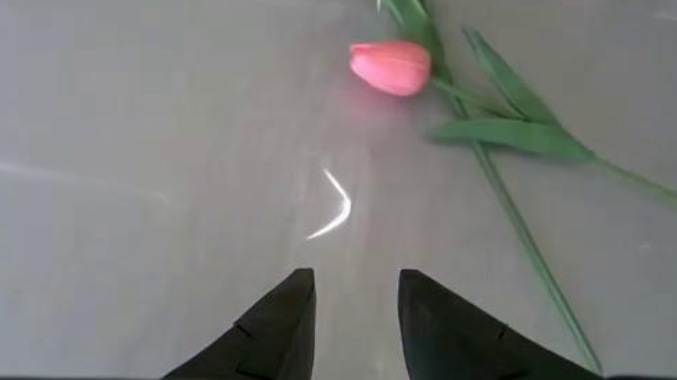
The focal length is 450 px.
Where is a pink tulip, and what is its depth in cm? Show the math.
Pixel: (391, 67)
Endpoints: (351, 69), (430, 69)
Span in the image = 430 − 351 = 79 px
Physical span ≈ 4.5 cm
Distance = focal length × physical span / span in the image = 450 × 4.5 / 79 = 25.6 cm
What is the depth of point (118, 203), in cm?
24.0
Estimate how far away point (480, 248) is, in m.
0.252
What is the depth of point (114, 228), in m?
0.236
